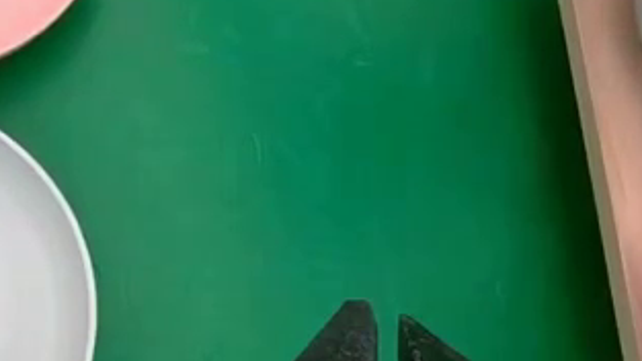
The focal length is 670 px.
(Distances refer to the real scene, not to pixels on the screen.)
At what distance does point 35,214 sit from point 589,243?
297 mm

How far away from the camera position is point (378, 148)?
361 millimetres

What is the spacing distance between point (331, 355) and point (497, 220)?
0.304 meters

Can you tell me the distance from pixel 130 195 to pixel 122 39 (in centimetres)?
8.1

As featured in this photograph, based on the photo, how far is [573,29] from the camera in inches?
14.78

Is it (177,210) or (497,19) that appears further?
(497,19)

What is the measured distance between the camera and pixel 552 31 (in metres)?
0.430

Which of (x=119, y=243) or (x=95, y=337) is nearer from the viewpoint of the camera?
(x=95, y=337)

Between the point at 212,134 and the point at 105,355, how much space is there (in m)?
0.117

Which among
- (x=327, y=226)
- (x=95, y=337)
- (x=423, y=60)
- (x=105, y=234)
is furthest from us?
(x=423, y=60)

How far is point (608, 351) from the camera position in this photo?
366mm

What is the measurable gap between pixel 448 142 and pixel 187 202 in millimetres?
151

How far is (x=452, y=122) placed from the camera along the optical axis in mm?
382

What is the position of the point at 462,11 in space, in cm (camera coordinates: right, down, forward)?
(8.6, -10.2, 41.1)

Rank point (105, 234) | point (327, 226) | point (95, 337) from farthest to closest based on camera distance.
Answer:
point (327, 226) > point (105, 234) > point (95, 337)

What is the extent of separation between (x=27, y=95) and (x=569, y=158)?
300 mm

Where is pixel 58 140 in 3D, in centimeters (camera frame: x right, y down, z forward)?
(-12.1, -1.8, 30.5)

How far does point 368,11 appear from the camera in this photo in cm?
38.7

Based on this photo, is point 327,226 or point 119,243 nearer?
point 119,243

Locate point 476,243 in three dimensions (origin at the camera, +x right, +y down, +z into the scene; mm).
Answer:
(84, 34, 361)

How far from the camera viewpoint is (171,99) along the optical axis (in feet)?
1.083

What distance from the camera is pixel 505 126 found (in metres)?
0.393

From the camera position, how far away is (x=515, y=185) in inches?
15.05
